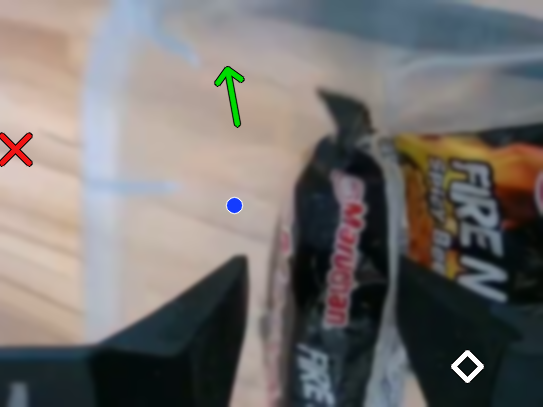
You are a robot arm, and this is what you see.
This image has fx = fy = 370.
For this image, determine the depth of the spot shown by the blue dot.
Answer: 23.0 centimeters
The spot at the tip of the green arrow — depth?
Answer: 22.7 centimeters
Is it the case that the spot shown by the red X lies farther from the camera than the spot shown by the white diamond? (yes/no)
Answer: yes
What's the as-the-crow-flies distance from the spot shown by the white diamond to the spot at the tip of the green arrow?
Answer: 20.6 centimeters
